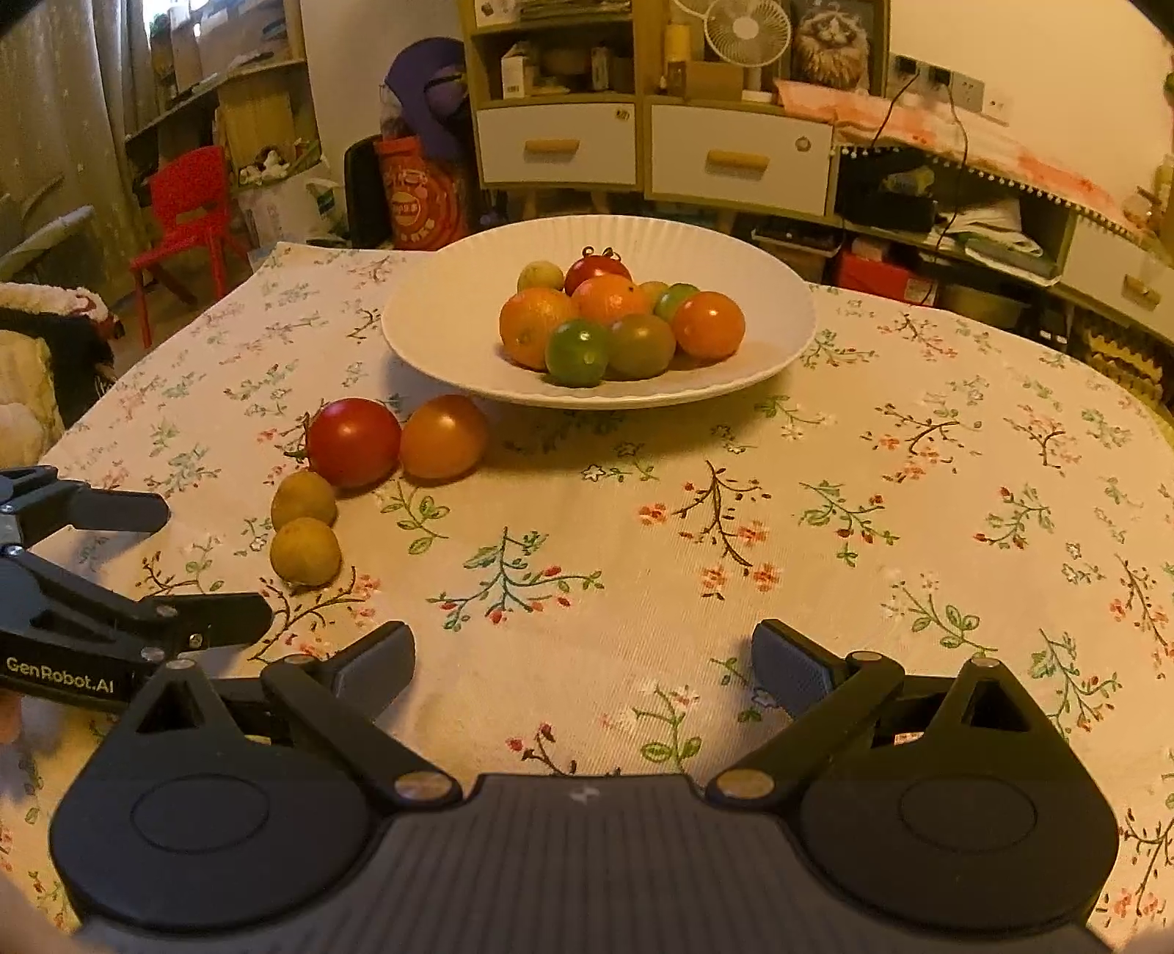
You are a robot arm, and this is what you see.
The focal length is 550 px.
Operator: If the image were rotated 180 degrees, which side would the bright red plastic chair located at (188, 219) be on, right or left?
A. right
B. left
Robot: A. right
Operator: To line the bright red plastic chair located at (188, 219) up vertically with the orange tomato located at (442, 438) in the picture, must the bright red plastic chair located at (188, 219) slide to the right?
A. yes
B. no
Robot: A. yes
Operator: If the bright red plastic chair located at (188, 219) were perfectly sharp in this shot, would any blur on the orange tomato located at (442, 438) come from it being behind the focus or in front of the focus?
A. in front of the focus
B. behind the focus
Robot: A. in front of the focus
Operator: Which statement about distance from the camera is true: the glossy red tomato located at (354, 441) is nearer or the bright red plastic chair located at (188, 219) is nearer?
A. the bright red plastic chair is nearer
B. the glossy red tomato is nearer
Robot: B. the glossy red tomato is nearer
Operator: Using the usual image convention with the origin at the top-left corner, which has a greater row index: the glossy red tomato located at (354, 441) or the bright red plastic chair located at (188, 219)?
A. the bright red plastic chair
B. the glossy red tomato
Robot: B. the glossy red tomato
